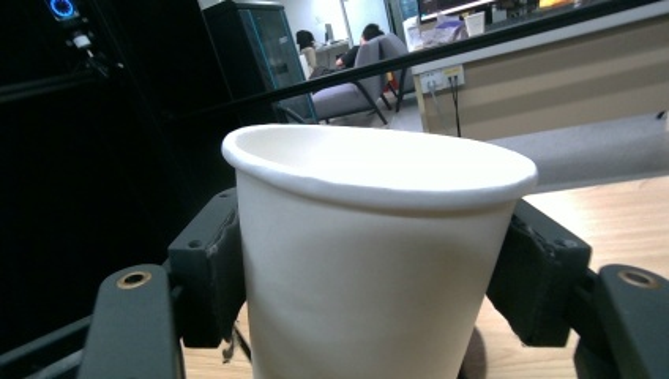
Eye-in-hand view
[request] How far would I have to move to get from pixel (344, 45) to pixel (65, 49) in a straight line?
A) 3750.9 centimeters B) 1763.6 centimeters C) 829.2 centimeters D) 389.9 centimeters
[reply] D) 389.9 centimeters
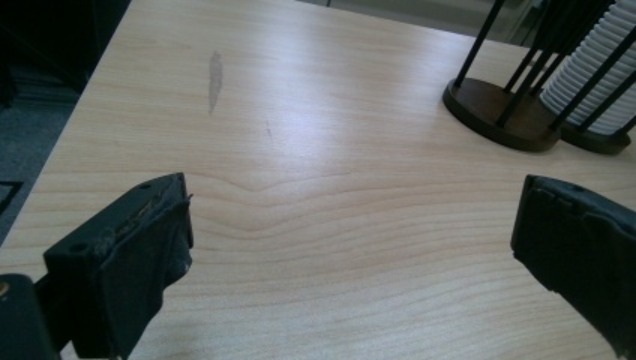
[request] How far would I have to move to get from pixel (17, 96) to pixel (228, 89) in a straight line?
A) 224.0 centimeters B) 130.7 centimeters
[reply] B) 130.7 centimeters
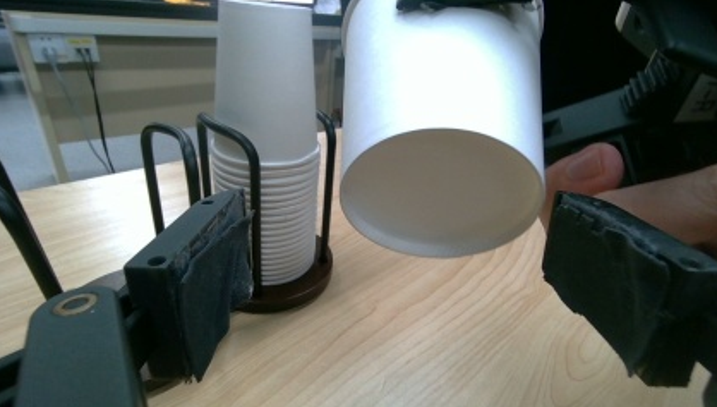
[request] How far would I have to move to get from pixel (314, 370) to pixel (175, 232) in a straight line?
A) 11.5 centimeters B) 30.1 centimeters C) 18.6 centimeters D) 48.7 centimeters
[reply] C) 18.6 centimeters
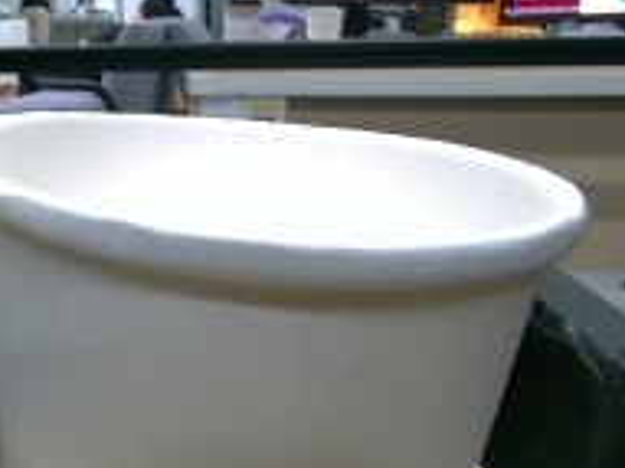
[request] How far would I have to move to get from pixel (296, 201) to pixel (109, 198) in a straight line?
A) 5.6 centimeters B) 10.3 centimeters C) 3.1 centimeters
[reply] C) 3.1 centimeters
